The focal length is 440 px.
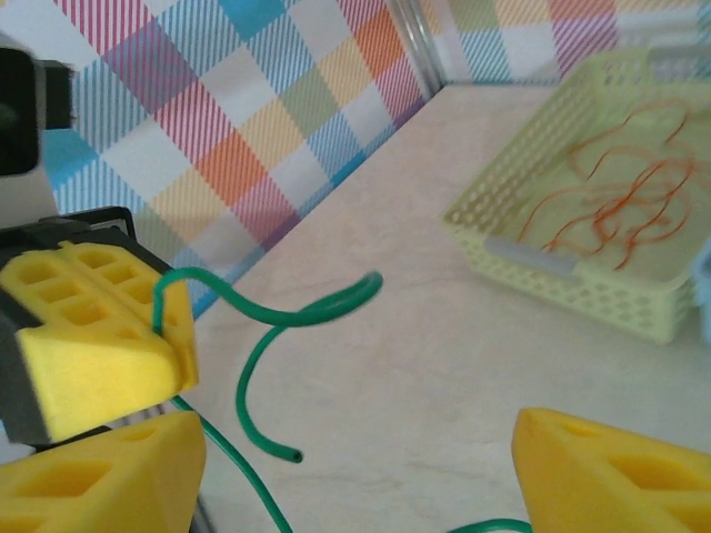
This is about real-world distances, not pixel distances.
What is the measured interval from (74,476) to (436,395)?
352mm

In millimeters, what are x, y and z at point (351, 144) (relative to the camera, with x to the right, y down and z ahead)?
(2, -226, 802)

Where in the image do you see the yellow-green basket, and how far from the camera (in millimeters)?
[534, 267], 342 millimeters

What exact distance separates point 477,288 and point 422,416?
14.6cm

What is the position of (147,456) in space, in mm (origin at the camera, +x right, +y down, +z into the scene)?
(-34, 31, 72)

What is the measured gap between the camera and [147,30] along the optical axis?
56.4 centimetres

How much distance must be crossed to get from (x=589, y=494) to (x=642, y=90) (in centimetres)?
54.7

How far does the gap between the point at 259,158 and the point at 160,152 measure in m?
0.15

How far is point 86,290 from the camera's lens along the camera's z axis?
0.13 m

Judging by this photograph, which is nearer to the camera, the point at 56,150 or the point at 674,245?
the point at 674,245

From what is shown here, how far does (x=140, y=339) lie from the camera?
117 millimetres

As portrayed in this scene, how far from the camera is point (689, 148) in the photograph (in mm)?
438

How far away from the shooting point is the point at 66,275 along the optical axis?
129 mm

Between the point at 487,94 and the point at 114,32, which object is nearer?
the point at 114,32

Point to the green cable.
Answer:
[278, 320]

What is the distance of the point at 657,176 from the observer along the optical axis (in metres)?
0.43

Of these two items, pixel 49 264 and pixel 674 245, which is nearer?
pixel 49 264

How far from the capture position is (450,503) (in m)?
0.33

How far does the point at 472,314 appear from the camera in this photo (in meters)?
0.43

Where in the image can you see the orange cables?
(622, 211)
